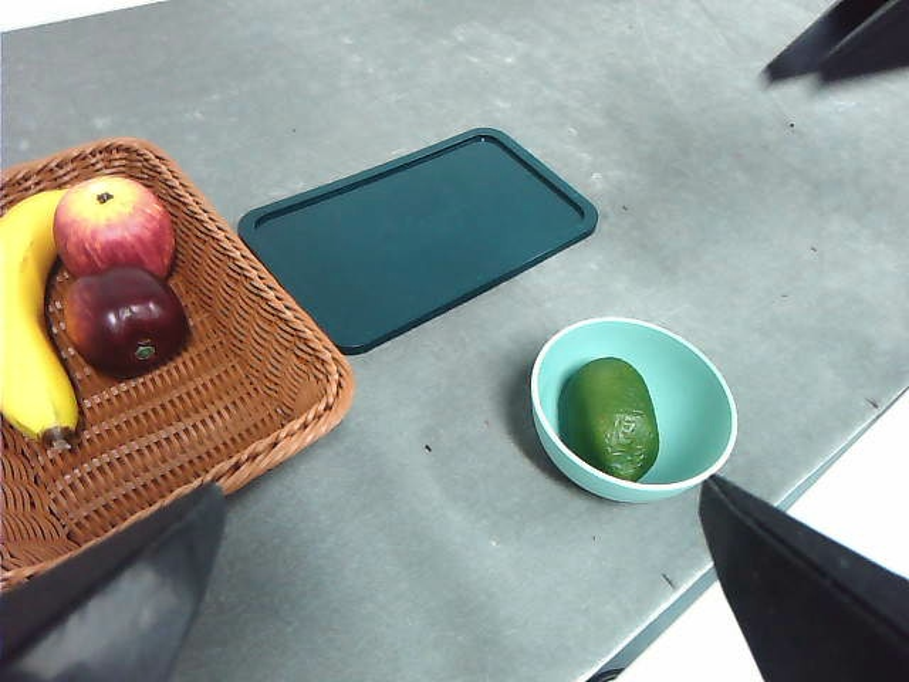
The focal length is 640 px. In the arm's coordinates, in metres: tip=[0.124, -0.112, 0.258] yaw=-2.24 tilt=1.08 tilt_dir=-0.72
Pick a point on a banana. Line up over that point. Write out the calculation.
Banana: at (26, 318)
Going straight down, the gripper lands: below the image
Error right in the image ≈ -0.242 m
Error up in the image ≈ 0.201 m
Image right, in the arm's axes = (cos(yaw), sin(yaw)) = (cos(-2.24), sin(-2.24)) = (-0.620, -0.784)
Image up, in the arm's axes = (-sin(yaw), cos(yaw)) = (0.784, -0.620)
Move = error right * image right + error up * image up = -0.242 * (-0.620, -0.784) + 0.201 * (0.784, -0.620) = (0.308, 0.065) m
Target = tip + move = (0.124, -0.112) + (0.308, 0.065) = (0.432, -0.047) m
Length of the move = sqrt(0.308^2 + 0.065^2) = 0.315 m
Lined up before moving (within 0.02 m)? 0.315 >= 0.02, so no
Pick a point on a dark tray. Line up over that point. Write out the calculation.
Dark tray: at (419, 235)
Going straight down, the gripper lands: below the image
Error right in the image ≈ -0.019 m
Error up in the image ≈ 0.345 m
Image right, in the arm's axes = (cos(yaw), sin(yaw)) = (cos(-2.24), sin(-2.24)) = (-0.620, -0.784)
Image up, in the arm's axes = (-sin(yaw), cos(yaw)) = (0.784, -0.620)
Move = error right * image right + error up * image up = -0.019 * (-0.620, -0.784) + 0.345 * (0.784, -0.620) = (0.282, -0.199) m
Target = tip + move = (0.124, -0.112) + (0.282, -0.199) = (0.406, -0.311) m
Length of the move = sqrt(0.282^2 + (-0.199)^2) = 0.345 m
Lined up before moving (within 0.02 m)? 0.345 >= 0.02, so no
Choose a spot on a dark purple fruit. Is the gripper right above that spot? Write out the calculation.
Dark purple fruit: at (125, 318)
Going straight down, the gripper lands: below the image
Error right in the image ≈ -0.180 m
Error up in the image ≈ 0.194 m
Image right, in the arm's axes = (cos(yaw), sin(yaw)) = (cos(-2.24), sin(-2.24)) = (-0.620, -0.784)
Image up, in the arm's axes = (-sin(yaw), cos(yaw)) = (0.784, -0.620)
Move = error right * image right + error up * image up = -0.180 * (-0.620, -0.784) + 0.194 * (0.784, -0.620) = (0.264, 0.021) m
Target = tip + move = (0.124, -0.112) + (0.264, 0.021) = (0.388, -0.091) m
Length of the move = sqrt(0.264^2 + 0.021^2) = 0.265 m
Lined up (within 0.02 m)? 0.265 >= 0.02, so no
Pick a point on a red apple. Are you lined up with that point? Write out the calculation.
Red apple: at (115, 225)
Going straight down, the gripper lands: below the image
Error right in the image ≈ -0.201 m
Error up in the image ≈ 0.256 m
Image right, in the arm's axes = (cos(yaw), sin(yaw)) = (cos(-2.24), sin(-2.24)) = (-0.620, -0.784)
Image up, in the arm's axes = (-sin(yaw), cos(yaw)) = (0.784, -0.620)
Move = error right * image right + error up * image up = -0.201 * (-0.620, -0.784) + 0.256 * (0.784, -0.620) = (0.325, -0.001) m
Target = tip + move = (0.124, -0.112) + (0.325, -0.001) = (0.449, -0.113) m
Length of the move = sqrt(0.325^2 + (-0.001)^2) = 0.325 m
Lined up (within 0.02 m)? 0.325 >= 0.02, so no
